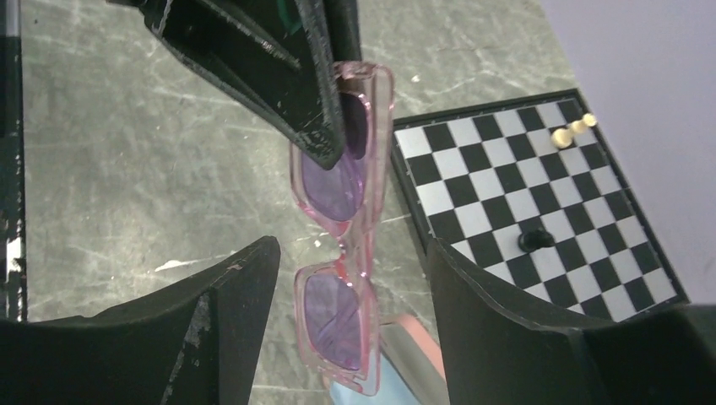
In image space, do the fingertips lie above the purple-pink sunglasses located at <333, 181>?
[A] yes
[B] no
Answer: B
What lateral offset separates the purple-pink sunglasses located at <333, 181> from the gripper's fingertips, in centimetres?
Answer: Left by 0.7 cm.
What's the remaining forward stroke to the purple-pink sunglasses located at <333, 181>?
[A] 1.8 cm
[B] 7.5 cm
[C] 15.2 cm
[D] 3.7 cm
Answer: A
